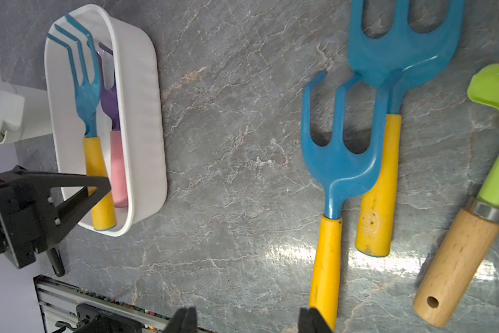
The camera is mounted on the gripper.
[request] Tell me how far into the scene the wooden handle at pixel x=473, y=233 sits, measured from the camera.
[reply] 18.3 centimeters
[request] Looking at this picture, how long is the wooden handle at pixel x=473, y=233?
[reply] 7.8 centimeters
